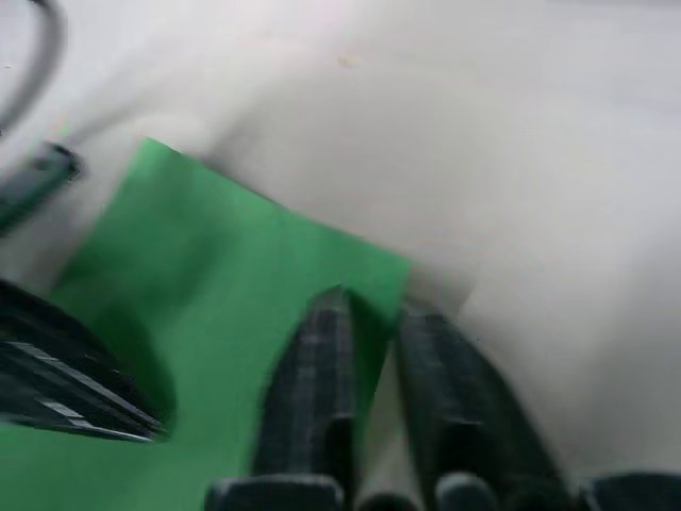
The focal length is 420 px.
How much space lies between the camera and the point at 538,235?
0.388 ft

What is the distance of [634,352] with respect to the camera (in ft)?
0.323

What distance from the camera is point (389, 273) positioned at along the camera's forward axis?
117mm

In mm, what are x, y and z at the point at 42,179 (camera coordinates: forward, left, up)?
(134, 98, 24)

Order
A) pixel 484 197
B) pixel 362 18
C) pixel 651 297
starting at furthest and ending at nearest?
1. pixel 362 18
2. pixel 484 197
3. pixel 651 297

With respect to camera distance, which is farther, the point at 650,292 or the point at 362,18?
the point at 362,18

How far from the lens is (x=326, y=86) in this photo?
174 millimetres

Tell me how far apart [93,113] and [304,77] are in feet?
0.401

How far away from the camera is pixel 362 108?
162 millimetres

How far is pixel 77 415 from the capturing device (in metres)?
0.112

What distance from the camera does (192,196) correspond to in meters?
0.156

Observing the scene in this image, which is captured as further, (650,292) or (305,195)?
(305,195)

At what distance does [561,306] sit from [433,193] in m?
0.050

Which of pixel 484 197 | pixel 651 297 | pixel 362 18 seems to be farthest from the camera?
pixel 362 18

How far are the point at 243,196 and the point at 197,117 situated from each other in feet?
0.214

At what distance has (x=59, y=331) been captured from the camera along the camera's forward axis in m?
0.117

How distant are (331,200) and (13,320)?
0.100 m

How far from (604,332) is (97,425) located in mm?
135

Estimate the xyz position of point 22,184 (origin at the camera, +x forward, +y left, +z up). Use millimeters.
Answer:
(133, 103, 22)

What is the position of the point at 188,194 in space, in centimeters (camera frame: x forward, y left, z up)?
(15.8, 5.8, 2.2)

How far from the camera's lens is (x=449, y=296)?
0.383 feet

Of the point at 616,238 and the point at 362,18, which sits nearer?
the point at 616,238
